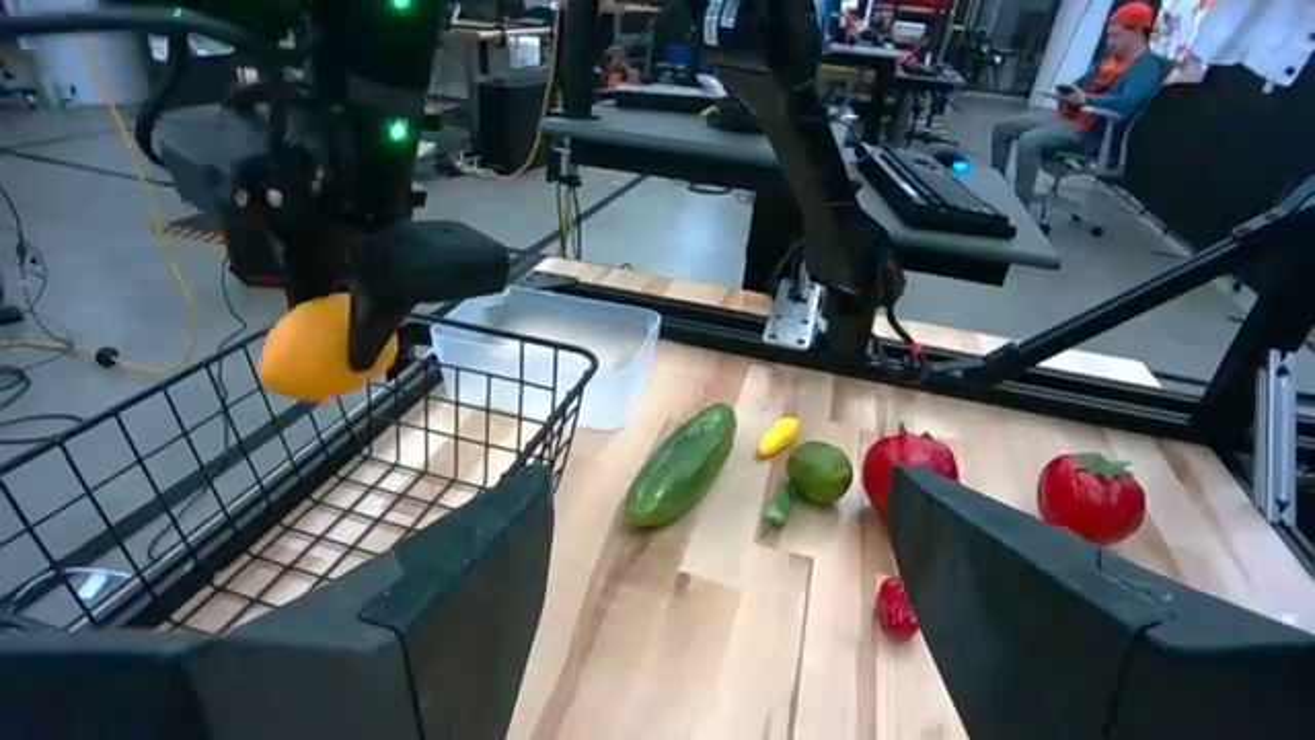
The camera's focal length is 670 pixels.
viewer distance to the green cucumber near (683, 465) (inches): 19.6
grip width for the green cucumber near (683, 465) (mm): 49
